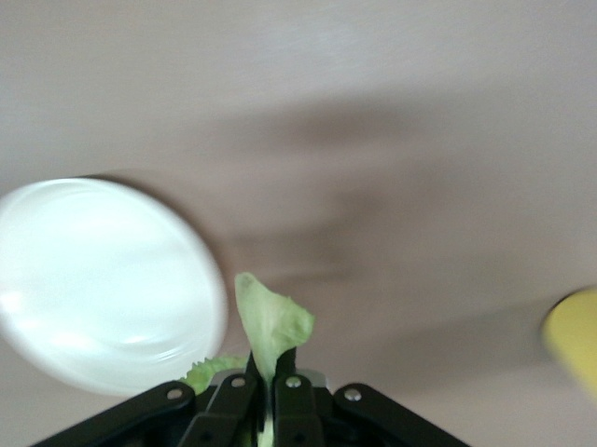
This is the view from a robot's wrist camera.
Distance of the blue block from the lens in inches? Not in frame.
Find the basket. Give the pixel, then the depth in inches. No basket visible.
